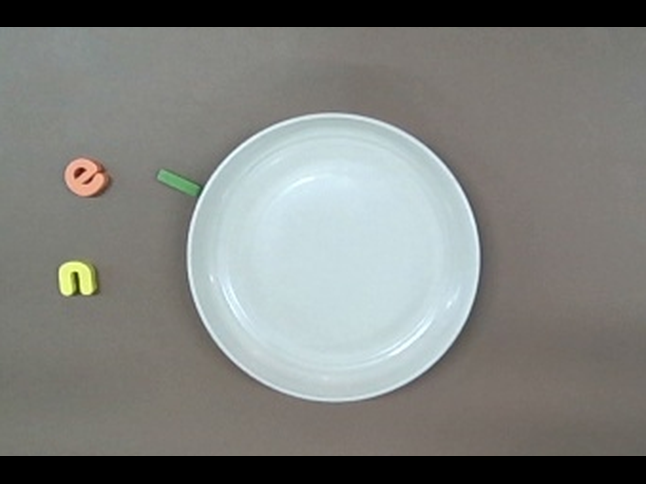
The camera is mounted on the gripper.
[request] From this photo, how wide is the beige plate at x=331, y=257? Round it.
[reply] Roughly 20 centimeters.
